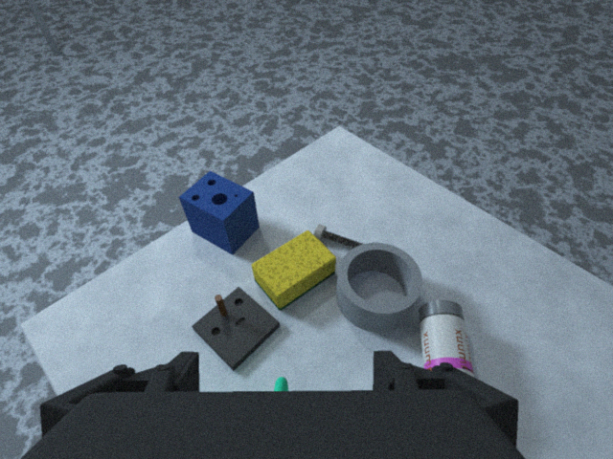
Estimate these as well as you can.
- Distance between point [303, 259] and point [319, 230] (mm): 64 millimeters
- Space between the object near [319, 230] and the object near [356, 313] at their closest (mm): 13 millimeters
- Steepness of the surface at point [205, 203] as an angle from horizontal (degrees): 1°
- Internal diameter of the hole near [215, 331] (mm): 11 millimeters
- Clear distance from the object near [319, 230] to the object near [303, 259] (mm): 9 millimeters
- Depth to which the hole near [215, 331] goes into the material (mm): 7 millimeters
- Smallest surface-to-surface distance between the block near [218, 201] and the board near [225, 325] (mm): 58 millimeters
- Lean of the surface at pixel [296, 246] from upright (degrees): 90°
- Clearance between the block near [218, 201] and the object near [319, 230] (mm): 82 millimeters
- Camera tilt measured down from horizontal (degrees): 51°
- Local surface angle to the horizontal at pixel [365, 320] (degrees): 90°
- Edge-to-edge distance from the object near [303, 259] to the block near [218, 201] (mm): 51 millimeters
